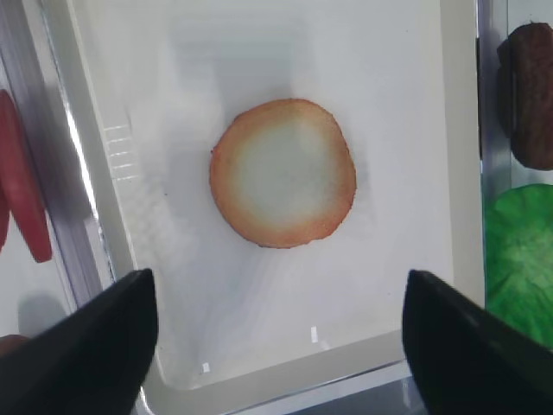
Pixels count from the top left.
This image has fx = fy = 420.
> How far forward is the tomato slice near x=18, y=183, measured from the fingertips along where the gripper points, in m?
About 0.068 m.
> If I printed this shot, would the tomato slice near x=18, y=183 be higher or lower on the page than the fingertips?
In the shot, the tomato slice near x=18, y=183 appears higher than the fingertips.
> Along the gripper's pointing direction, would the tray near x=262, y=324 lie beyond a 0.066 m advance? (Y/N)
Y
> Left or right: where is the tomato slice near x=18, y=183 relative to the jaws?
I'm going with left.
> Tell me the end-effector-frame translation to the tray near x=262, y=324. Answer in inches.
The hand-frame displacement from the fingertips to the tray near x=262, y=324 is 0.4 in to the left, 5.1 in down and 5.6 in forward.
